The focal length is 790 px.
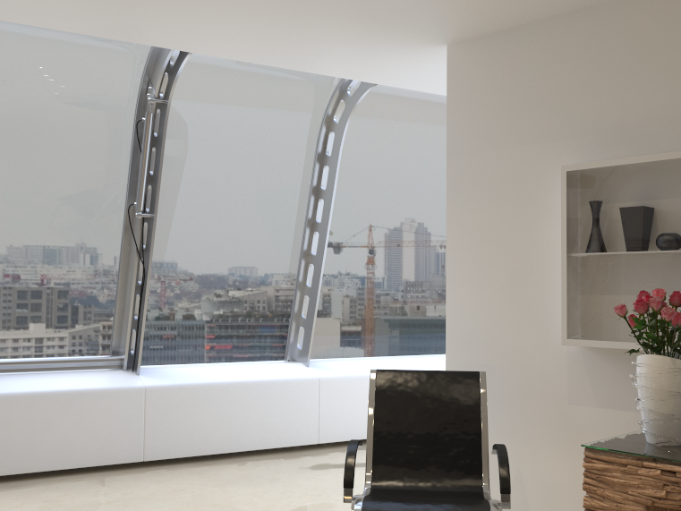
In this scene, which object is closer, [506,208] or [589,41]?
[589,41]

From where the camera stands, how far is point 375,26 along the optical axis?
4.55 meters

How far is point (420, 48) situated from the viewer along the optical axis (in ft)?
16.3

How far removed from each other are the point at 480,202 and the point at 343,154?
2658 millimetres

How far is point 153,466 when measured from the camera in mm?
6211

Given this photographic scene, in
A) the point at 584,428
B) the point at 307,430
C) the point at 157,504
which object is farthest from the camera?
the point at 307,430

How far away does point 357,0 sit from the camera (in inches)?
163

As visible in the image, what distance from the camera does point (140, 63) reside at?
591 cm

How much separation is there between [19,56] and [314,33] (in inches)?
88.9

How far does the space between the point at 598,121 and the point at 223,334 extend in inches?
156

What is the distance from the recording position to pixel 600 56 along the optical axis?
4.13m

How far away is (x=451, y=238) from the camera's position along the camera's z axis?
15.7 ft

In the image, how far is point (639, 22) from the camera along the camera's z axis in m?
3.98

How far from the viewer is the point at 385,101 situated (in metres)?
7.00

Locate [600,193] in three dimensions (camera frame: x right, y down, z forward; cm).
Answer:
(129, -31, 392)

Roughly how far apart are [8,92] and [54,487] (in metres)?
2.80

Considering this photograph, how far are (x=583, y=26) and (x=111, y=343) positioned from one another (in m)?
4.36

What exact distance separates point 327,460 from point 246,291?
161 centimetres

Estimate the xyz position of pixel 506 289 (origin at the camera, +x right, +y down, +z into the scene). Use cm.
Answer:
(94, 19, 450)

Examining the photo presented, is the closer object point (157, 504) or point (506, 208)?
point (506, 208)

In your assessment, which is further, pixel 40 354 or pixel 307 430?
pixel 307 430

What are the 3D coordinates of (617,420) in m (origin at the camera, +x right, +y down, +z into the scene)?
(1.40, 0.83, 3.98)

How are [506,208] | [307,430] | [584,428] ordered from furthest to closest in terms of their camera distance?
[307,430] → [506,208] → [584,428]
